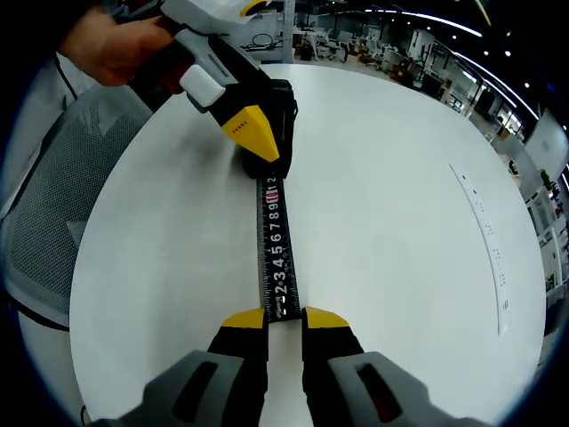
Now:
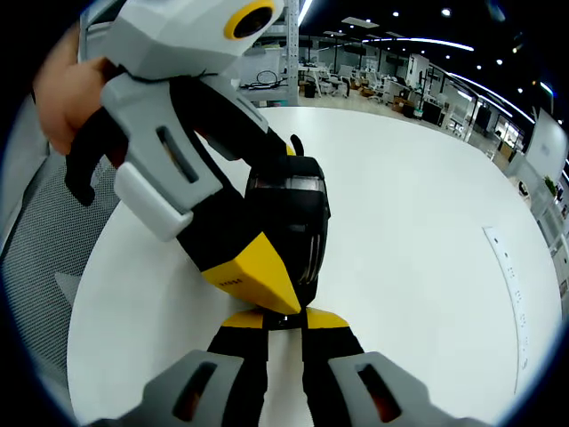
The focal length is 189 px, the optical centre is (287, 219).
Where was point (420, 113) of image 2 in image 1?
[420, 84]
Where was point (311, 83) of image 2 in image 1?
[308, 46]
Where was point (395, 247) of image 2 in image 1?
[358, 156]
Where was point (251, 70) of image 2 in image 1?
[247, 33]
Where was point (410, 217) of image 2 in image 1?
[375, 141]
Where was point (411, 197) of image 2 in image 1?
[378, 130]
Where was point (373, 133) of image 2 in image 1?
[355, 87]
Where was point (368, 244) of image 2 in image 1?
[335, 150]
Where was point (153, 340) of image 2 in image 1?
[162, 220]
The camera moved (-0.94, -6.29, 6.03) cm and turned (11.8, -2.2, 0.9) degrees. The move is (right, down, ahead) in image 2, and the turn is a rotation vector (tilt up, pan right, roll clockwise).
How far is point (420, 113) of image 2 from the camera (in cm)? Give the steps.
In image 1: (420, 84)
Lens distortion: too large to triangulate
Estimated depth ≈ 294.2 cm
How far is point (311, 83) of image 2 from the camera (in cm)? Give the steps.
In image 1: (308, 46)
Lens distortion: too large to triangulate
Estimated depth ≈ 326.2 cm
